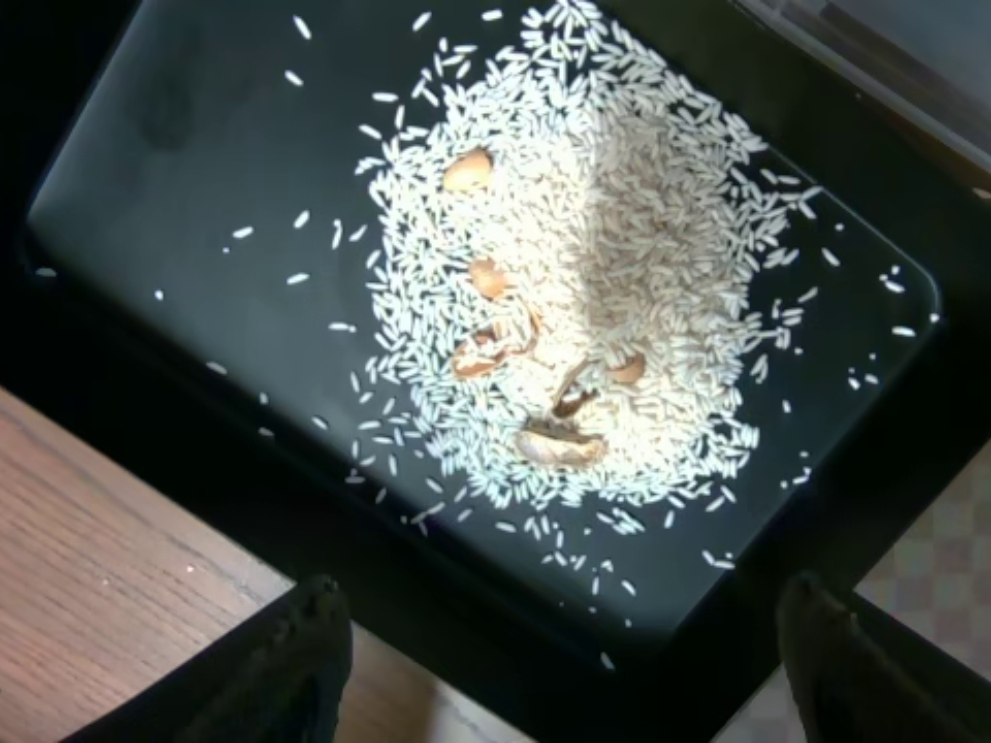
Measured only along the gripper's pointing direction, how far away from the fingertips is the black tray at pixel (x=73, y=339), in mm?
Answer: 118 mm
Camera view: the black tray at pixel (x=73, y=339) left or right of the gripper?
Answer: left
